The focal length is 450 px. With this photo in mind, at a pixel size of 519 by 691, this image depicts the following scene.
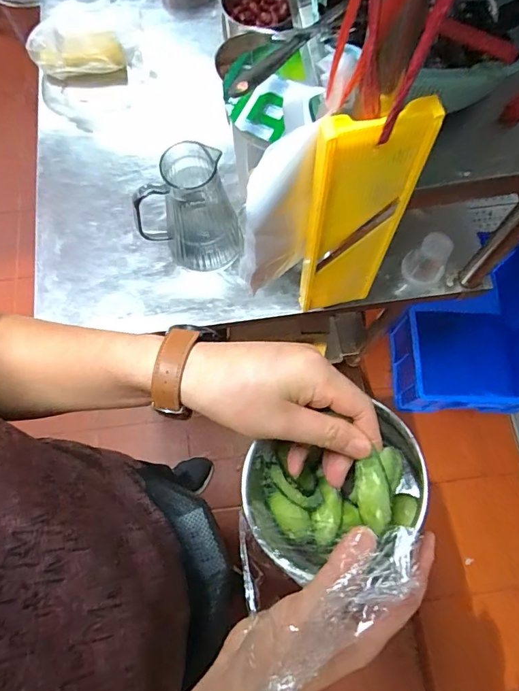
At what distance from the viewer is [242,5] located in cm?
89.2

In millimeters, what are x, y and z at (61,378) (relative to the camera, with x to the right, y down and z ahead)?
(-149, 25, 336)

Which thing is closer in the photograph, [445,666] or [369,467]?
[369,467]

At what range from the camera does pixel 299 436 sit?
30.9 cm

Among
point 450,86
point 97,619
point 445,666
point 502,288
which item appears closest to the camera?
point 97,619

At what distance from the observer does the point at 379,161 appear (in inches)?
16.24

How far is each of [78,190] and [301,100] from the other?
0.54m

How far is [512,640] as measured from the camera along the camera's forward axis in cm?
121.6

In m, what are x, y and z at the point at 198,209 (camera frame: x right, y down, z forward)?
(-0.104, -0.230, 0.762)

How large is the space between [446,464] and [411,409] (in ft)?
0.61

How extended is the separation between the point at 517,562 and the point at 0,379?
4.664 feet

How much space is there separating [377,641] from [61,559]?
0.22 meters

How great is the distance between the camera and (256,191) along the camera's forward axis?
437 mm

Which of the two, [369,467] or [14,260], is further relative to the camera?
[14,260]

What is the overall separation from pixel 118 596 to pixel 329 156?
385 millimetres

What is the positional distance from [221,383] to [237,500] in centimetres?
119.9

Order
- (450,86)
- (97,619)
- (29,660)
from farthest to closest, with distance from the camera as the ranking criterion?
1. (450,86)
2. (97,619)
3. (29,660)

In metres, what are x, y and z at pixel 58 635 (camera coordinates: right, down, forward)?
(-0.124, 0.179, 0.275)

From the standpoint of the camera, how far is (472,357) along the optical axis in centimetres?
141.6

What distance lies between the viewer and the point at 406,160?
0.42m

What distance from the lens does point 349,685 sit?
1.27 metres

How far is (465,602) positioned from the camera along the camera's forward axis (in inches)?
48.98

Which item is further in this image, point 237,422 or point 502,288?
point 502,288
